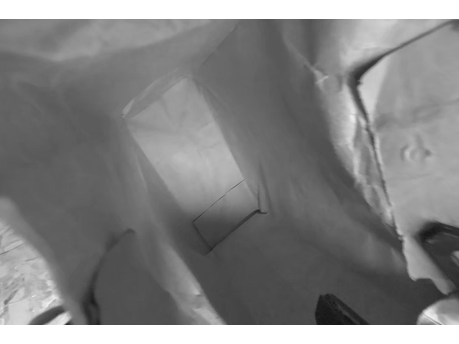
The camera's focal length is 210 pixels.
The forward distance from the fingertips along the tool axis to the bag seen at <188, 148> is 21 cm.
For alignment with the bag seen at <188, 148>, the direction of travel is left.
